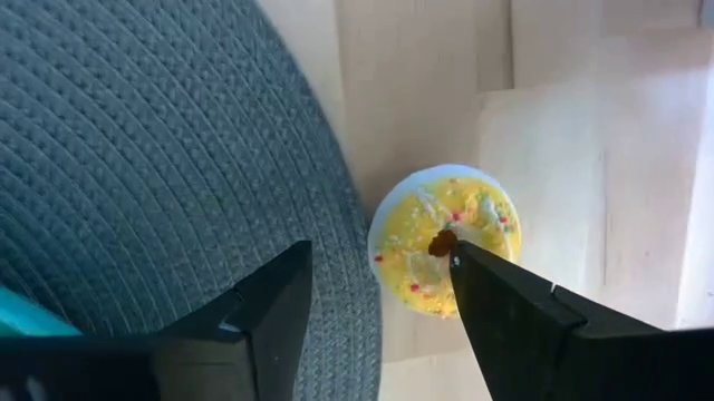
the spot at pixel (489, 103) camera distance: 12.1 cm
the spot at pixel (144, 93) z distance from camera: 10.3 cm
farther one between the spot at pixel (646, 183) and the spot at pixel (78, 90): the spot at pixel (646, 183)
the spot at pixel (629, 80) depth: 12.7 cm
